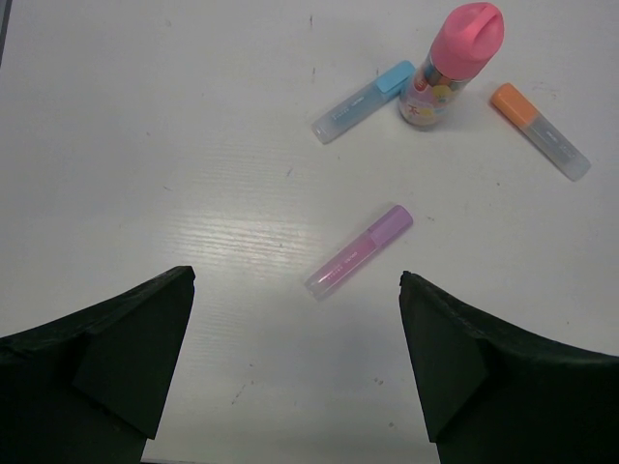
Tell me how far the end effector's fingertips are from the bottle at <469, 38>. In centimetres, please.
21.0
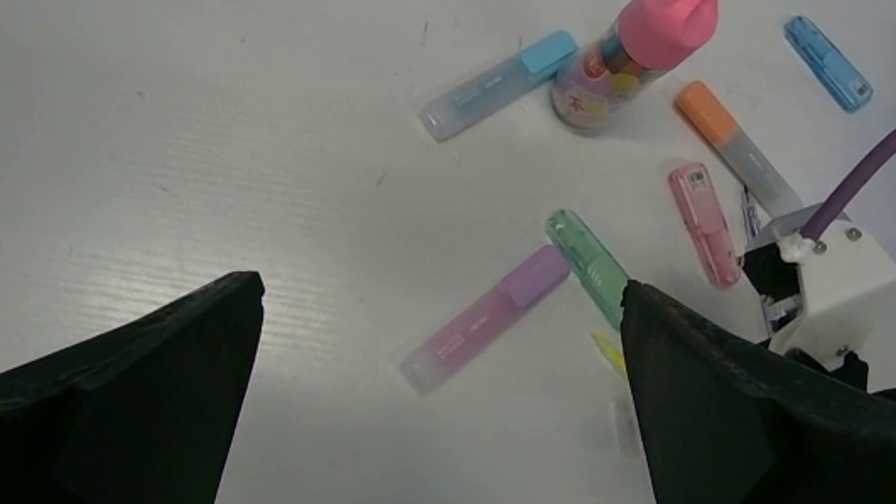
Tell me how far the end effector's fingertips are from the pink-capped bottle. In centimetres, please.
22.6
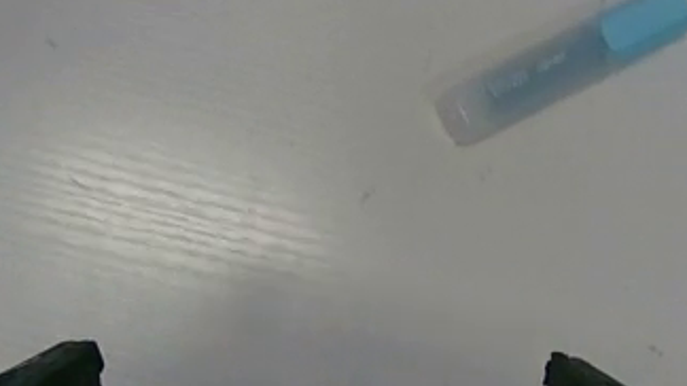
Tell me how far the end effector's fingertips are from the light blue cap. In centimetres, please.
26.7
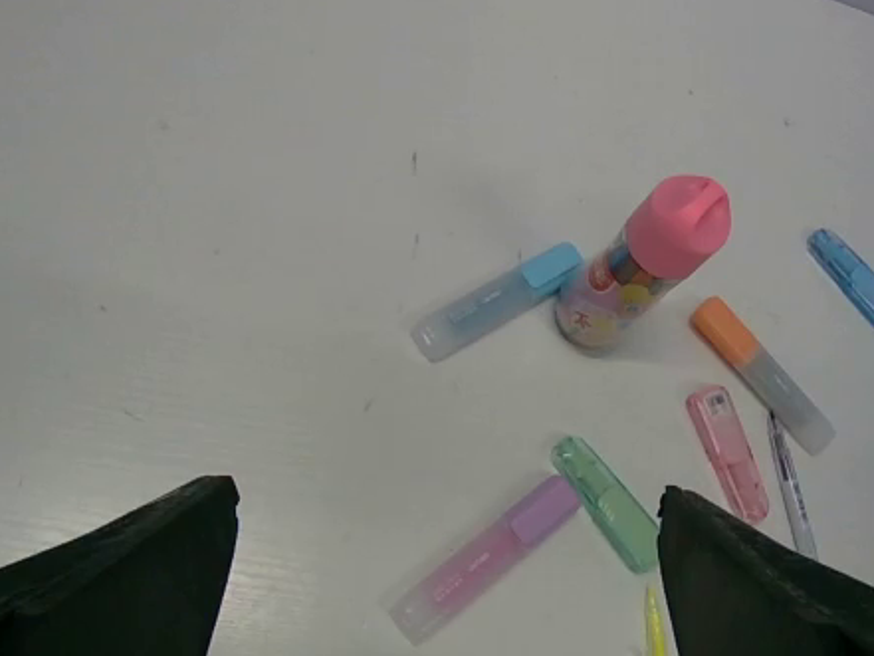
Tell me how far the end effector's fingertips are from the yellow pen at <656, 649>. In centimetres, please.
31.2
